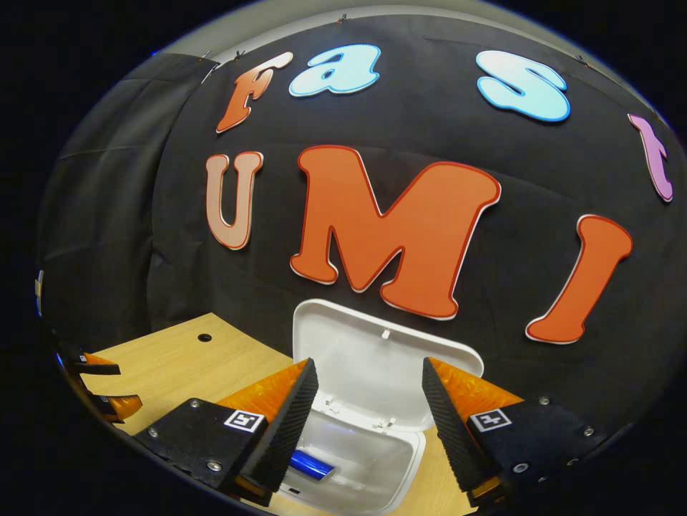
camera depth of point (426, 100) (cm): 26.1
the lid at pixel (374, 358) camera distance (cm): 19.1
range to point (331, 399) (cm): 24.7
